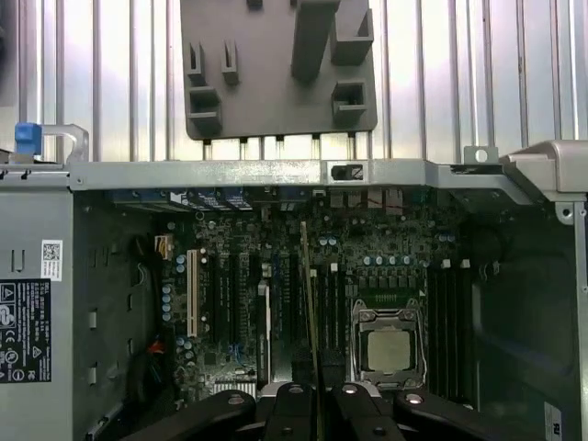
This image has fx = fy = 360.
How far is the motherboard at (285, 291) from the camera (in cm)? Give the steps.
Actual span ≈ 27.3 cm
Endpoints: (162, 300), (428, 282)
Apparent span = √((428 − 162)² + (300 − 282)²) = 267 px
Depth = focal length × actual span / apparent span = 360 × 27.3 / 267 = 36.8 cm
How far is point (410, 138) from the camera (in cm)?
40.4
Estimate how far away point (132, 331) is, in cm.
31.7
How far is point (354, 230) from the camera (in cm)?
37.8
